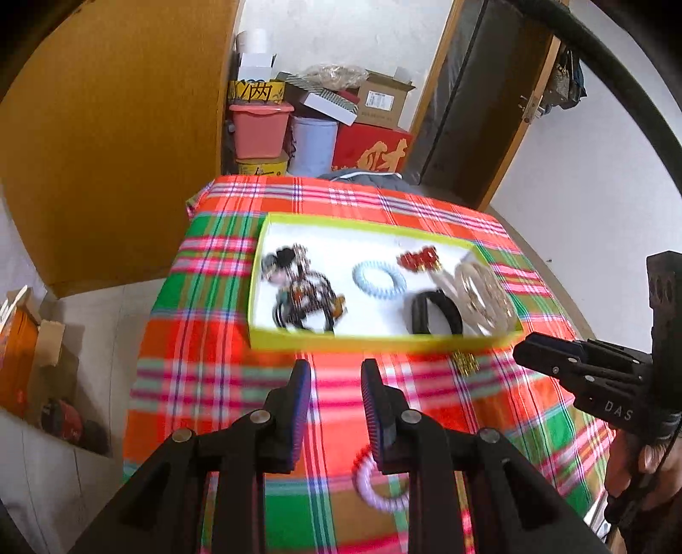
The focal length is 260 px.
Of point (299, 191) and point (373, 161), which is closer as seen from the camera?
point (299, 191)

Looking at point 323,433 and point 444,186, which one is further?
point 444,186

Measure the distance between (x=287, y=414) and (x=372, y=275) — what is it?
219mm

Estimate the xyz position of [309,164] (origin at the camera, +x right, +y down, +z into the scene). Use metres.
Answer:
(-0.117, -0.533, 0.952)

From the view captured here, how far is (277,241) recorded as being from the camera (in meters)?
0.281

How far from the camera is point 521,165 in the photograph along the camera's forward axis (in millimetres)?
1417

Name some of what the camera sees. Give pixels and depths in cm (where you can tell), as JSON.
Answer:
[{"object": "black band", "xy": [436, 313]}, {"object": "yellow-green tray", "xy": [383, 342], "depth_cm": 20.1}, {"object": "plaid table", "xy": [222, 383], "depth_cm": 17.3}, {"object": "lilac coil tie", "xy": [374, 485]}, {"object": "wooden wardrobe", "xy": [107, 149]}, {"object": "blue coil tie", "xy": [378, 278]}]

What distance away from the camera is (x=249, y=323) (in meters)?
0.175

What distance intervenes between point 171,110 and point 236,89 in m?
0.331

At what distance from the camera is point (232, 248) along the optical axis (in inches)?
10.47

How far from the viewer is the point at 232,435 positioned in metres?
0.065

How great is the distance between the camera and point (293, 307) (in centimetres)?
21.6

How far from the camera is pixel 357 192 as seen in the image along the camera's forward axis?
15.93 inches

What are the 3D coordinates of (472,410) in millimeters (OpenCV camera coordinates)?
(121, 102, 200)

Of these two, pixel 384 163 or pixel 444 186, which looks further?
pixel 444 186

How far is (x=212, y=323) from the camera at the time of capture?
202 millimetres

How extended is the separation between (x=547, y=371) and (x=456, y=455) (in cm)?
12.8

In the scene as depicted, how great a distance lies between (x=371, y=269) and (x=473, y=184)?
80.96 inches
